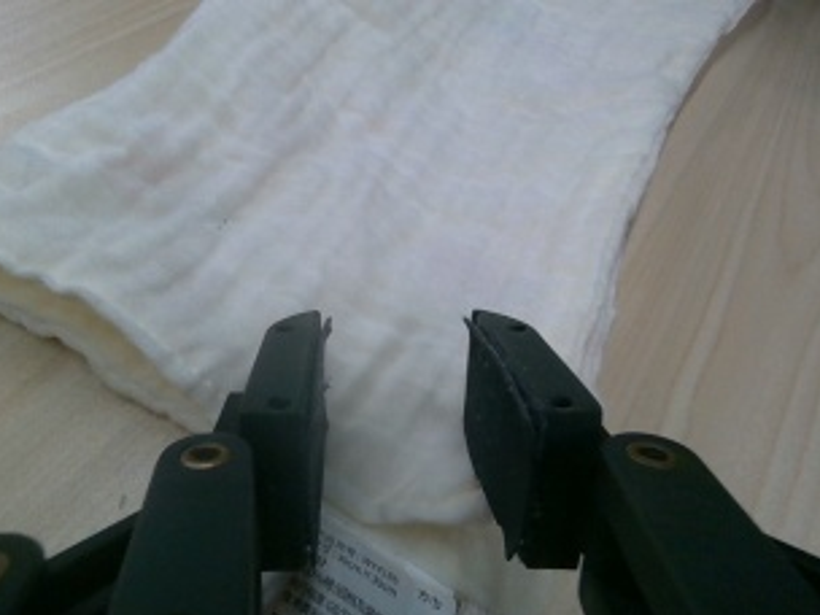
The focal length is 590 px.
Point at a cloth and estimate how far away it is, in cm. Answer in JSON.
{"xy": [365, 160], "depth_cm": 15.2}
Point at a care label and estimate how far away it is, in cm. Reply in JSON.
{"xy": [365, 602], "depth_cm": 10.3}
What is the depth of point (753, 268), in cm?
16.1
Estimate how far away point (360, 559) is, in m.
0.11
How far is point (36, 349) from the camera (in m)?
0.12
